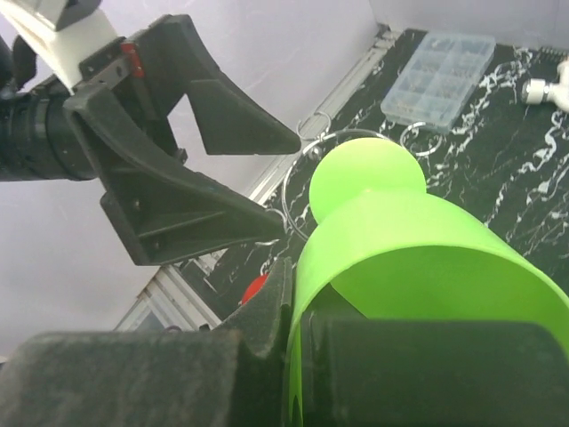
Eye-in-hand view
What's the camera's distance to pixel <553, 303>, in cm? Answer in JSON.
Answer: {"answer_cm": 10.2}
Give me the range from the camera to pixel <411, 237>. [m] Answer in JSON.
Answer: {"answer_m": 0.093}
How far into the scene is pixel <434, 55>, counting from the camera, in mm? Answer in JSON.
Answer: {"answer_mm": 718}
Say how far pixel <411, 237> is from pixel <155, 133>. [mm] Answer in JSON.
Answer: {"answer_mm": 216}
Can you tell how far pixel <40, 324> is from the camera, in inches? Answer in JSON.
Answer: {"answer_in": 27.6}
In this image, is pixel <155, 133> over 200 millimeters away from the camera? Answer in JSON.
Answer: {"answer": true}
